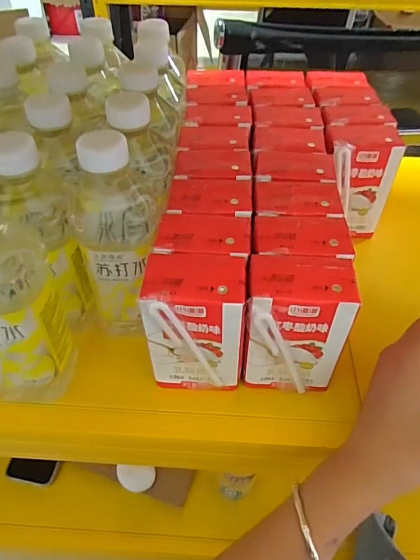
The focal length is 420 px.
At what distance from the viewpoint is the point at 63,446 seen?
87.9 centimetres

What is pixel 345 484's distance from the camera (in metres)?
0.252

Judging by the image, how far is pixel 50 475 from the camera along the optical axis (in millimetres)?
617

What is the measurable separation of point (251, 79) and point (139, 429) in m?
0.740

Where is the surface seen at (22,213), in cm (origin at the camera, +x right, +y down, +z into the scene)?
(-12.4, -4.4, 27.7)

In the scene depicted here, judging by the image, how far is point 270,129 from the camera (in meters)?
0.391

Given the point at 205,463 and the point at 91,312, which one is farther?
the point at 205,463

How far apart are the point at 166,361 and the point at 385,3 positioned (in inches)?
53.30

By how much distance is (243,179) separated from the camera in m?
0.335

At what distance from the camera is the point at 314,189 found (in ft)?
1.062

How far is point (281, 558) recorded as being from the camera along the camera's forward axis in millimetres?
244

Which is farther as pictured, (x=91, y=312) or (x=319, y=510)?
(x=91, y=312)

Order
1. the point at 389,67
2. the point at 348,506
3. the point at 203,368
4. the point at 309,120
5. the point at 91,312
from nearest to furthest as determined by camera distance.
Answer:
the point at 348,506 → the point at 203,368 → the point at 91,312 → the point at 309,120 → the point at 389,67

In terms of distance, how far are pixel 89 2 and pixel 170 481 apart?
50.77 inches

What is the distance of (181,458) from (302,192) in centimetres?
76.0

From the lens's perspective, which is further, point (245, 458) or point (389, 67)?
point (389, 67)

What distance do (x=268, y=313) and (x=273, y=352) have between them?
41mm

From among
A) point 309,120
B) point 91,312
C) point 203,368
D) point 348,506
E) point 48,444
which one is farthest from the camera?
point 48,444

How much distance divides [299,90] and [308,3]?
3.411 feet

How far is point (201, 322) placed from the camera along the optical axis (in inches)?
10.33

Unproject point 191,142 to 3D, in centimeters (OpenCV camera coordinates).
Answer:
(-1.7, -12.3, 37.5)

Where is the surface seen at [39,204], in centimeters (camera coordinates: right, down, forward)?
(-11.3, -5.0, 27.8)

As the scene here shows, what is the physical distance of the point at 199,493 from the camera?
0.614m
